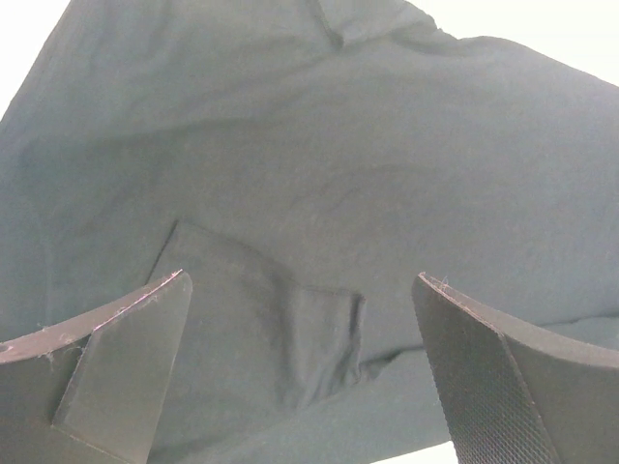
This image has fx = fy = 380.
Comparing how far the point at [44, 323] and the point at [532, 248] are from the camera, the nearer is the point at [44, 323].
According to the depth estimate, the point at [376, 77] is 27.0 cm from the camera.
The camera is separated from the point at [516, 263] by 36.9 cm.
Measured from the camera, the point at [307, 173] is 26.4 cm away.
